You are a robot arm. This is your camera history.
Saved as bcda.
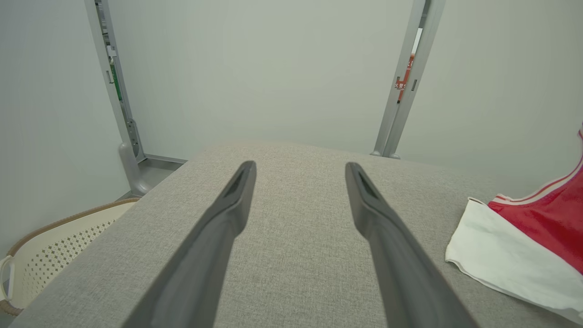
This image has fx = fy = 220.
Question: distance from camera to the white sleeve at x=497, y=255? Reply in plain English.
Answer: The depth at the white sleeve at x=497, y=255 is 24.1 cm.

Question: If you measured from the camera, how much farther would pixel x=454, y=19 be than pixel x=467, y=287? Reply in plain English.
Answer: Compared with pixel x=467, y=287, pixel x=454, y=19 is farther from the lens by 36.7 cm.

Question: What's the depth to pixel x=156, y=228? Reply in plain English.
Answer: The distance from the camera to pixel x=156, y=228 is 27.5 cm.

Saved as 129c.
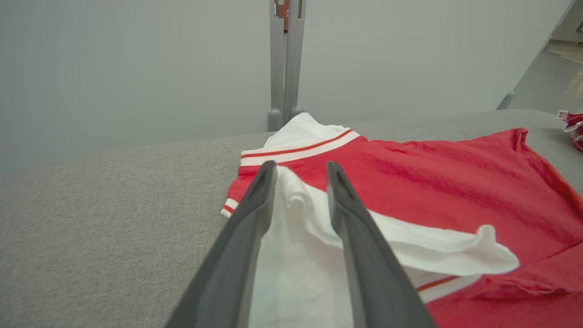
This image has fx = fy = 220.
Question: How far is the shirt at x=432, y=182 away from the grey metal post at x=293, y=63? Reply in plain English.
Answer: The shirt at x=432, y=182 and the grey metal post at x=293, y=63 sit about 44.0 cm from each other.

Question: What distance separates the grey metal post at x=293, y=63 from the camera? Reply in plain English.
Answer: The range from the camera to the grey metal post at x=293, y=63 is 56.0 cm.

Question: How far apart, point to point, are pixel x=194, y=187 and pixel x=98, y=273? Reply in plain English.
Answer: The distance of pixel x=194, y=187 from pixel x=98, y=273 is about 10.0 cm.

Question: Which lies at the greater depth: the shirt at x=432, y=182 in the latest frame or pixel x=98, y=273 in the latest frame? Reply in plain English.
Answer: Comparing pixel x=98, y=273 in the latest frame and the shirt at x=432, y=182 in the latest frame, the more distant object is the shirt at x=432, y=182 in the latest frame.

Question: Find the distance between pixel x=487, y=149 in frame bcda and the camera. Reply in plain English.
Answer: Judging by eye, pixel x=487, y=149 in frame bcda is 73.5 cm from the camera.

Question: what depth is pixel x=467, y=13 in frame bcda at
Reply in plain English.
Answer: In camera coordinates, pixel x=467, y=13 in frame bcda has a depth of 58.0 cm.

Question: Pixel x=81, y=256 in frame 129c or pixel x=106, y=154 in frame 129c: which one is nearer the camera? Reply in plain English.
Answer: Between pixel x=81, y=256 in frame 129c and pixel x=106, y=154 in frame 129c, the one that comes first in depth is pixel x=81, y=256 in frame 129c.

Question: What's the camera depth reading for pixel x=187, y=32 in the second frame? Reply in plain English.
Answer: The camera is separated from pixel x=187, y=32 in the second frame by 45.2 cm.

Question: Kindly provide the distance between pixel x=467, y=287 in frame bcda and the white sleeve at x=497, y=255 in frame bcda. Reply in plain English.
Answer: The real-world distance between pixel x=467, y=287 in frame bcda and the white sleeve at x=497, y=255 in frame bcda is approximately 5.6 cm.

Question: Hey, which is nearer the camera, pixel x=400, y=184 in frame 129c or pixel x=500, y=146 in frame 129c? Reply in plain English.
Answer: Depth-wise, of pixel x=400, y=184 in frame 129c and pixel x=500, y=146 in frame 129c, the nearer is pixel x=400, y=184 in frame 129c.

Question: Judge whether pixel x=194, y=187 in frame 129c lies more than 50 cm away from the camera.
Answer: No.

